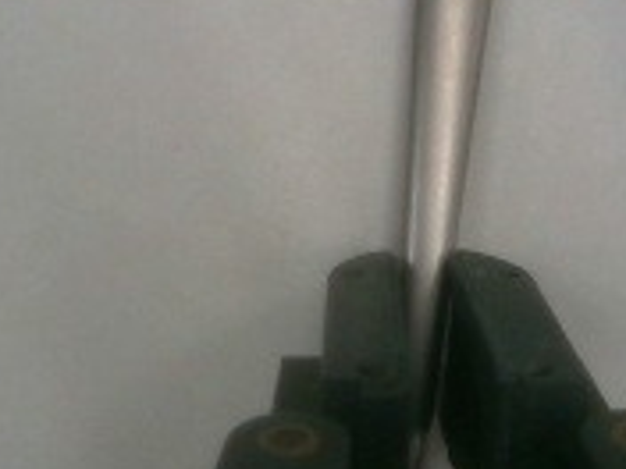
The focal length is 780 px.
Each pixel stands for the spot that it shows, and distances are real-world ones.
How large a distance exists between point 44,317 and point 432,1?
0.07 metres

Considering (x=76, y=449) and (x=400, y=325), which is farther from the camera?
(x=76, y=449)

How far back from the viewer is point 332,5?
11.5 centimetres

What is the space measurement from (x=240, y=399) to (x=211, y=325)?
0.01 metres

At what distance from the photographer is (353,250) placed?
0.11m

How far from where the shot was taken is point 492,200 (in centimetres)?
11.0

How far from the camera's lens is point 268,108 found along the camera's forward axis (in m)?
0.12

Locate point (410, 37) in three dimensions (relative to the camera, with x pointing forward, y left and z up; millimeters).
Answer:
(114, -14, 29)

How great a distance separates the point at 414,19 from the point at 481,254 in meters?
0.04

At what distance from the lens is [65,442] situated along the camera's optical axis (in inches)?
4.49

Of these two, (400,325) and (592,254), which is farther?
(592,254)

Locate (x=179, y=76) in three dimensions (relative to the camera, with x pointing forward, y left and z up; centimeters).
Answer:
(11.7, 2.0, 2.3)

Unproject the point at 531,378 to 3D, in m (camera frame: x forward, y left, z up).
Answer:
(0.069, -0.020, -0.013)

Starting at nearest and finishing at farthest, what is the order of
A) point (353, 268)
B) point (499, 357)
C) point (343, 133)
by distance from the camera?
point (499, 357)
point (353, 268)
point (343, 133)

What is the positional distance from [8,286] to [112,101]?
31 mm

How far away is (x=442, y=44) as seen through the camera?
0.366 ft

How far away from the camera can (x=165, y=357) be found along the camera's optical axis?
0.373 ft

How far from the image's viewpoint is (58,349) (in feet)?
0.38

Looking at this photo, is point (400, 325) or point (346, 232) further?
point (346, 232)

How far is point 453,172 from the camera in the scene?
111 millimetres

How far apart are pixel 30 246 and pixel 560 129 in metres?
0.08

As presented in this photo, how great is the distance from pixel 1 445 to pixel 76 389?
0.046ft

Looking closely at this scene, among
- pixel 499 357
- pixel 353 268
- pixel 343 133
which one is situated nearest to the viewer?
pixel 499 357
